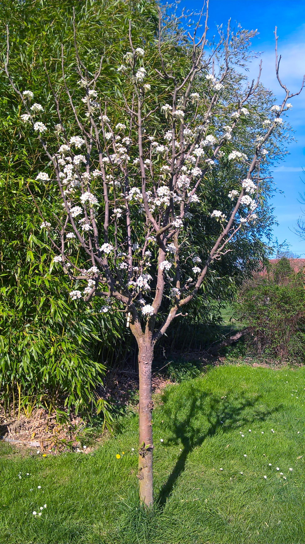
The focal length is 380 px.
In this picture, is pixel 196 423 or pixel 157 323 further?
pixel 157 323

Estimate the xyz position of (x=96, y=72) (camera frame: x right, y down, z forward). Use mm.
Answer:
(-516, -1823, 3447)

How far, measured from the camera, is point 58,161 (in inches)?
88.8

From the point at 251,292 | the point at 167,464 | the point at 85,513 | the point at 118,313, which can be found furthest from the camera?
the point at 251,292

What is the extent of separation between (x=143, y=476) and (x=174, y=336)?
355 centimetres

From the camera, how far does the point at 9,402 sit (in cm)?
329

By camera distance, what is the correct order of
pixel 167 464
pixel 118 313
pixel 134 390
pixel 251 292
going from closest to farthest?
pixel 167 464
pixel 118 313
pixel 134 390
pixel 251 292

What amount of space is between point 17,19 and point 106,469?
413 cm

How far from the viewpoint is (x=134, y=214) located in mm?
3625

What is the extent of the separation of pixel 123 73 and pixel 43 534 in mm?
3268

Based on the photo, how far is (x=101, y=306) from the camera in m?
3.32

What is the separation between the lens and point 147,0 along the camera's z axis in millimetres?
4293

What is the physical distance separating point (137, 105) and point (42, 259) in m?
1.60

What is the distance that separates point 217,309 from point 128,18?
4157mm

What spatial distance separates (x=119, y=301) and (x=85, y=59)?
2.31 meters

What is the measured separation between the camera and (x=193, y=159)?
7.29 feet

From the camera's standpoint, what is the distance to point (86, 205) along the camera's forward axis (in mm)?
2383

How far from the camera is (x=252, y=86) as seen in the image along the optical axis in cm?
225

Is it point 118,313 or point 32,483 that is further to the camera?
point 118,313

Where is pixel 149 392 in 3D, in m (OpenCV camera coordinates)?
(-0.02, 0.67, 2.10)

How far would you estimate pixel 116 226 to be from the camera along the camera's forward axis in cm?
219

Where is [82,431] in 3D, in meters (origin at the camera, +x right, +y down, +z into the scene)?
(-0.59, 1.35, 3.20)

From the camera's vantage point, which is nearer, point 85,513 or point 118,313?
point 85,513
